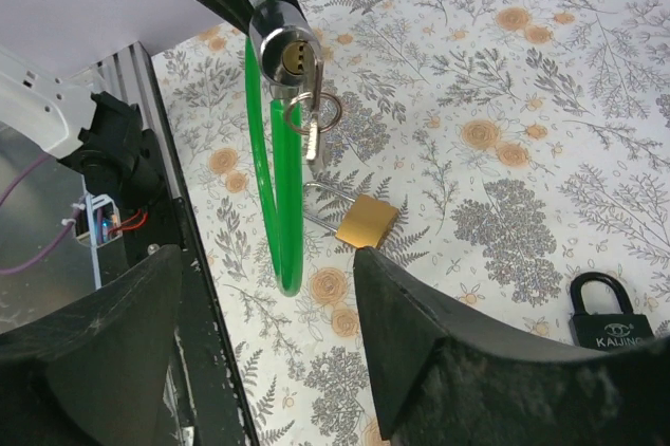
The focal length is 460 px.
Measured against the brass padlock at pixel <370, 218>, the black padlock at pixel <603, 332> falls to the right in the image.
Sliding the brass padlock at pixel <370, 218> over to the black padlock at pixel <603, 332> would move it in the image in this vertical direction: down.
